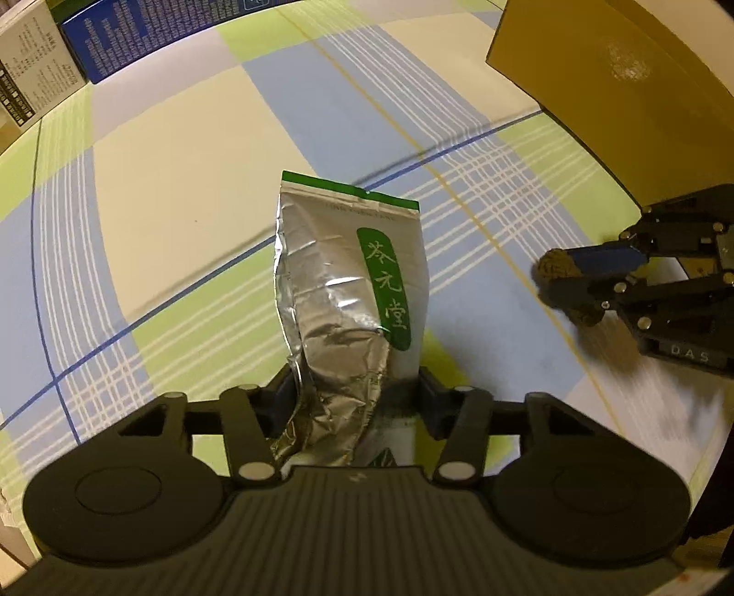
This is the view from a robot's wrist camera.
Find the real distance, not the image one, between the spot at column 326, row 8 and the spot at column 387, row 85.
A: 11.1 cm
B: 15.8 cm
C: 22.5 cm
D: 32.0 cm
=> B: 15.8 cm
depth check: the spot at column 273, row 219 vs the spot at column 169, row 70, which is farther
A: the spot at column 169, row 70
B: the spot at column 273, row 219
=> A: the spot at column 169, row 70
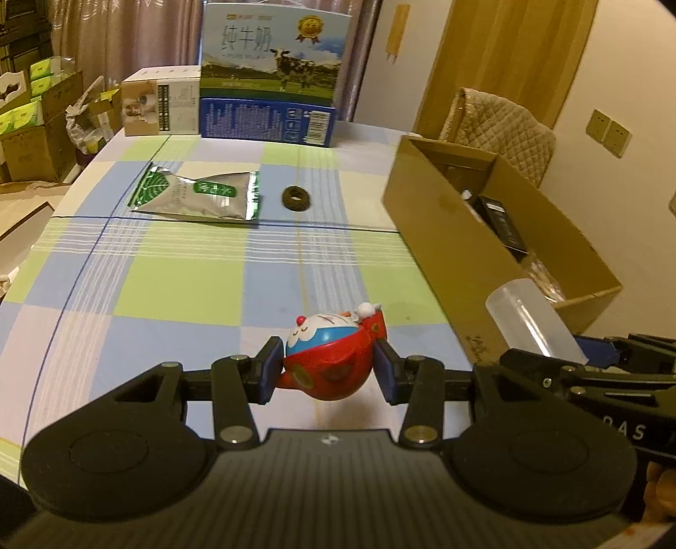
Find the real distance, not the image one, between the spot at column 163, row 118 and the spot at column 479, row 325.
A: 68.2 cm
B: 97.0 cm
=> A: 68.2 cm
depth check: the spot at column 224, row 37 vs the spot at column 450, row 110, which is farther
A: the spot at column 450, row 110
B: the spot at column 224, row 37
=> A: the spot at column 450, row 110
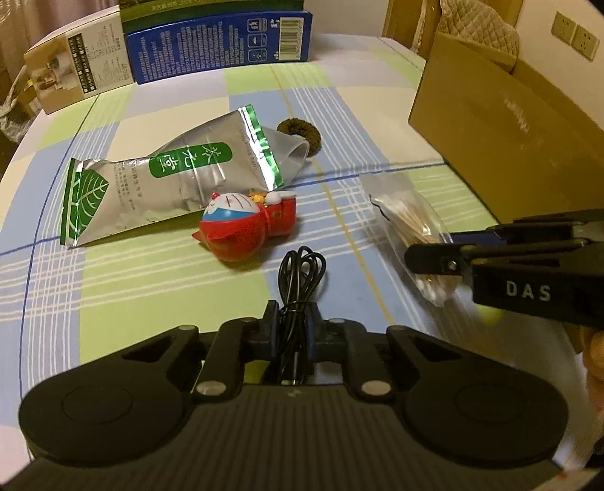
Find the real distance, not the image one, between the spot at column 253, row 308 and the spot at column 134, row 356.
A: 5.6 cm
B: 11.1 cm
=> B: 11.1 cm
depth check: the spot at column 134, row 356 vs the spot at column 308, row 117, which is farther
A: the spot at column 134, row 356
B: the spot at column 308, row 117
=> B: the spot at column 308, row 117
